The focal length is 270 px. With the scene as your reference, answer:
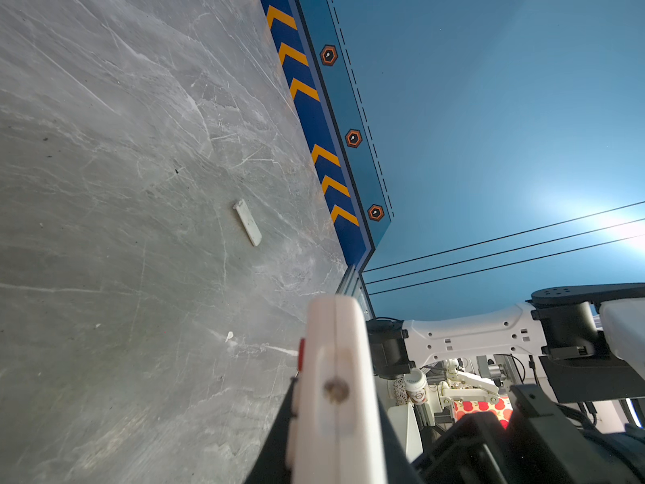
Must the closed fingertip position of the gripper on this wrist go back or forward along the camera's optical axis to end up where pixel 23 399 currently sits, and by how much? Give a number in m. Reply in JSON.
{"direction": "forward", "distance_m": 0.060}

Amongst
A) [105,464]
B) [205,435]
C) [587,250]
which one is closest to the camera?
[105,464]

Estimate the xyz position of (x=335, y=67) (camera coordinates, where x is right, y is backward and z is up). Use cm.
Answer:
(3.3, -68.0, 41.2)

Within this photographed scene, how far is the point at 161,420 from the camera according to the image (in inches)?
8.61

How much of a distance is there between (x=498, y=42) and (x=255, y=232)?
0.643 meters

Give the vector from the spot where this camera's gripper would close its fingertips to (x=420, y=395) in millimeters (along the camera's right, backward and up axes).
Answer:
(282, -686, -365)

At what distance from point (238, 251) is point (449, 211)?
0.567m

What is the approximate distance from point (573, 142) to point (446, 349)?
0.535 m

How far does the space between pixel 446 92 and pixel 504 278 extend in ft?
1.529

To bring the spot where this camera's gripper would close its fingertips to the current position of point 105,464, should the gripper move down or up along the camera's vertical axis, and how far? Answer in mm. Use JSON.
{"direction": "down", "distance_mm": 85}

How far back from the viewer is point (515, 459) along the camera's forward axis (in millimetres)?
132

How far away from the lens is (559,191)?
612 mm

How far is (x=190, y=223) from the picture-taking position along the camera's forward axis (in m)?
0.288

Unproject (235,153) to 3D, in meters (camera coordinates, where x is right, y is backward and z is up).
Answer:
(-0.124, -0.390, 0.119)

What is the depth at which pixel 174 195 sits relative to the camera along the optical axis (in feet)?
0.910

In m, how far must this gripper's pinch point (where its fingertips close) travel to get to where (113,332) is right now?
0.187

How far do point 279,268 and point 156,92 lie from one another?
25.5 cm

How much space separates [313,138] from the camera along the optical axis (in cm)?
74.4

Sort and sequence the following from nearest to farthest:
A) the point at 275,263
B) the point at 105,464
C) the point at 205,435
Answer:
the point at 105,464 < the point at 205,435 < the point at 275,263

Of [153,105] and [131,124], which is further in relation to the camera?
[153,105]

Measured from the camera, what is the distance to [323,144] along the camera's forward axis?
2.429 feet

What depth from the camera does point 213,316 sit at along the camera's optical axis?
0.288 meters

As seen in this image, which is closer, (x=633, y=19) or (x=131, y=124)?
(x=131, y=124)

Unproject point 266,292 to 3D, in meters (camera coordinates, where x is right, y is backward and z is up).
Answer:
(-0.078, -0.382, -0.065)

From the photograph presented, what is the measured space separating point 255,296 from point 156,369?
14.4 cm

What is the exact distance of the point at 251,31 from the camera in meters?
0.537
